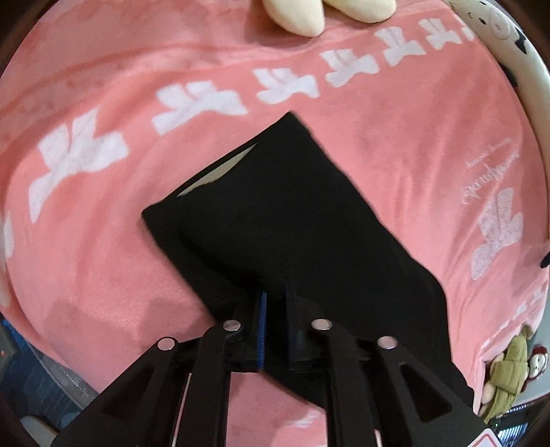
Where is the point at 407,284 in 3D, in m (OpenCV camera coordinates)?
(0.146, 0.058, 0.200)

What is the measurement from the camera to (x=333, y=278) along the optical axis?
0.537ft

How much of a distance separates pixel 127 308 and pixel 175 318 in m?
0.035

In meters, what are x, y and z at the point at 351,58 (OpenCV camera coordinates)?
(0.142, -0.321, 0.284)

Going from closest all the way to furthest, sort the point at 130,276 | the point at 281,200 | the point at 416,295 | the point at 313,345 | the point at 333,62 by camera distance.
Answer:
the point at 313,345 → the point at 130,276 → the point at 281,200 → the point at 416,295 → the point at 333,62

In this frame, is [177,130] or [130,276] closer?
[130,276]

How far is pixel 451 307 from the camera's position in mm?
389

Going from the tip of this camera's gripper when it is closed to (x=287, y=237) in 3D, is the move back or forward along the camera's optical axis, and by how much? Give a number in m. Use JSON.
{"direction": "forward", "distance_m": 0.024}

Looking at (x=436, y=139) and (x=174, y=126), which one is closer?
(x=174, y=126)

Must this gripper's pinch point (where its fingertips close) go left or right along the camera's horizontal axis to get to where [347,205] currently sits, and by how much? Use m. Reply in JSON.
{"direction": "right", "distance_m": 0.061}

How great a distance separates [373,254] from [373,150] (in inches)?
8.50

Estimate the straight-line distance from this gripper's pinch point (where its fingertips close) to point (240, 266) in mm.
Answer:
25

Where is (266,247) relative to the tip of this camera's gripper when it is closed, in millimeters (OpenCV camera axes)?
(-6, -24, 14)

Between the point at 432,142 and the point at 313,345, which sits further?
the point at 432,142

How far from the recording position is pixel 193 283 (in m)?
0.130

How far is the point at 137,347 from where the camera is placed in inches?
4.11

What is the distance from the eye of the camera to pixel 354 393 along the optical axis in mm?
42

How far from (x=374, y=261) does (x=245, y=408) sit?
0.547ft

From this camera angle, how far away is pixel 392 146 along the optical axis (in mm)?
319

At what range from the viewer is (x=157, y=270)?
12.7cm

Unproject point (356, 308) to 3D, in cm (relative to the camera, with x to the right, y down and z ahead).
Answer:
(7.0, 6.6, 16.7)

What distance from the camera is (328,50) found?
0.929ft

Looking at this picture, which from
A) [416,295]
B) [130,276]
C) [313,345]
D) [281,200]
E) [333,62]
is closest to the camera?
[313,345]

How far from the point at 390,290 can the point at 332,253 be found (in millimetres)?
82

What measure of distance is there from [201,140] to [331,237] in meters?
0.143

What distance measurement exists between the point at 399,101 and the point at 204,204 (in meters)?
0.395

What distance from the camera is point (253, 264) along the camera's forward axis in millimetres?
133
